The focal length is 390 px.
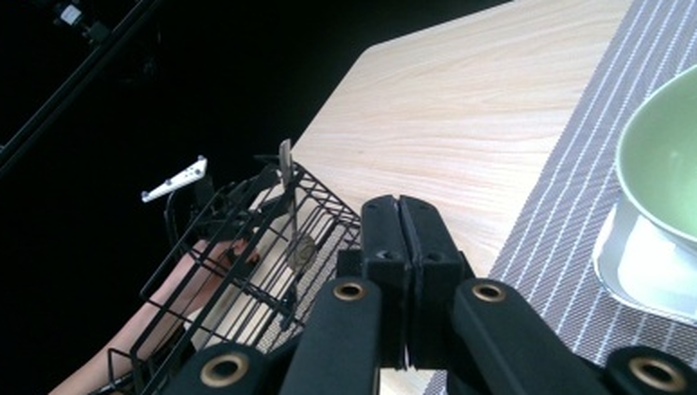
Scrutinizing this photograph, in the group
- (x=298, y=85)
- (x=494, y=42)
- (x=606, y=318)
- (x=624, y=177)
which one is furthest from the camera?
(x=298, y=85)

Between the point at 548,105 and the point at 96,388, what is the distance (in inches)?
22.71

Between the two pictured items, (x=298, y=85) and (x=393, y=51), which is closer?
(x=393, y=51)

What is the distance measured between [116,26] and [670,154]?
119.5 centimetres

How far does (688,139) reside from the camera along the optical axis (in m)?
0.210

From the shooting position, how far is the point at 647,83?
0.298 meters

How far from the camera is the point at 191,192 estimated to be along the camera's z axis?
0.476 meters

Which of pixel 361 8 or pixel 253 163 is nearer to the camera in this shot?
pixel 253 163

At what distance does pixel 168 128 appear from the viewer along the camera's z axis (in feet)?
3.793

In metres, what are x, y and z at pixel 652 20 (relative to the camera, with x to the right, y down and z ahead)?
(0.263, -0.153, 0.331)

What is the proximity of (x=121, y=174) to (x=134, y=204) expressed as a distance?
95mm

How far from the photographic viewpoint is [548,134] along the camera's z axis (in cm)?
33.6

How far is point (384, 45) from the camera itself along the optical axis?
742 millimetres

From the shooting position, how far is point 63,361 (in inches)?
43.79

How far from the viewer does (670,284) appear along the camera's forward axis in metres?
0.210

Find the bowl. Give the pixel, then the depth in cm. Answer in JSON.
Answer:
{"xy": [687, 152], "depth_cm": 21.2}

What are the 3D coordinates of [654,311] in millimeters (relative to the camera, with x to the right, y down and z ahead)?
(160, 59, 200)

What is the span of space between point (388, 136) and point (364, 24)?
1119mm

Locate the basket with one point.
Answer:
(245, 253)
